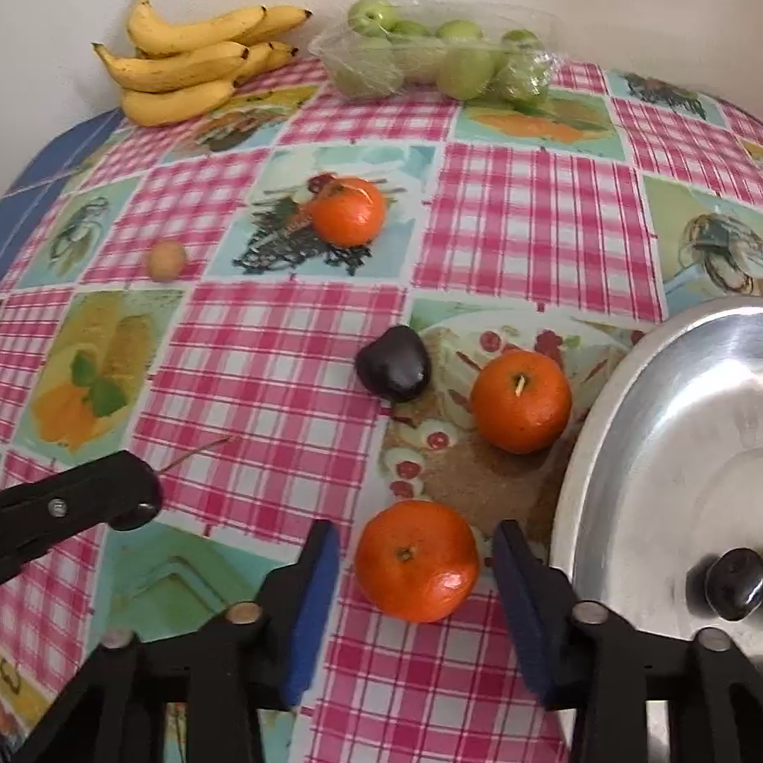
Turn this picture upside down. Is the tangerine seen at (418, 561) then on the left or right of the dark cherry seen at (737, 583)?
Right.
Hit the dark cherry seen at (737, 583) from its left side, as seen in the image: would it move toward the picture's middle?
No.
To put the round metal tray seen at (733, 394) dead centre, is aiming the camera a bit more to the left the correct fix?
No.
